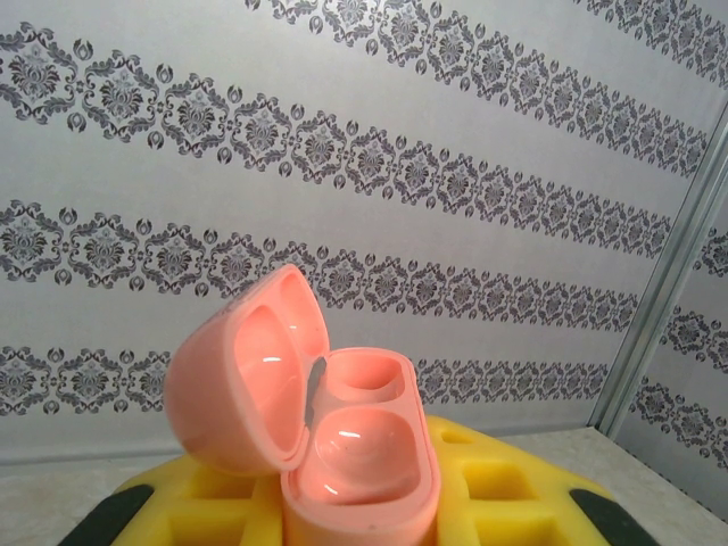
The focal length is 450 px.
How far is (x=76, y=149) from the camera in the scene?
369 mm

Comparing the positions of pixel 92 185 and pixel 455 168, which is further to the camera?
pixel 455 168

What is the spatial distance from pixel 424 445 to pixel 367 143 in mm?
435

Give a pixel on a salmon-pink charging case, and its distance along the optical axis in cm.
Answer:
(362, 453), 7.2 cm

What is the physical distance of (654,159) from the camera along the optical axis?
0.662m

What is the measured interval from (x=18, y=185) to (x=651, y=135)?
0.768m

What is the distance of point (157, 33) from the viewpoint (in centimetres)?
36.6

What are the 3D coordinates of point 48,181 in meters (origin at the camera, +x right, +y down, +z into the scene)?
(-0.256, -0.079, 0.368)

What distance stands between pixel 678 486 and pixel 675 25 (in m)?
0.684

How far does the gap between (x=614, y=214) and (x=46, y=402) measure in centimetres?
75.6

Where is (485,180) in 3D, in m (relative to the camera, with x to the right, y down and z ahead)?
(0.158, -0.118, 0.549)

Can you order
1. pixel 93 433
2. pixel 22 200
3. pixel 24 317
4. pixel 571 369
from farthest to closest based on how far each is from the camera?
pixel 571 369 > pixel 93 433 > pixel 24 317 > pixel 22 200

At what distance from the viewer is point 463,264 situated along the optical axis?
1.896ft

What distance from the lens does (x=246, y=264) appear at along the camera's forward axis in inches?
18.12

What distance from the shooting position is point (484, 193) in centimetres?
55.6

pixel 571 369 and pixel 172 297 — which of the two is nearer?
pixel 172 297

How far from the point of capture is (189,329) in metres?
0.458

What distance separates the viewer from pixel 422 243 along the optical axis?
1.779 ft
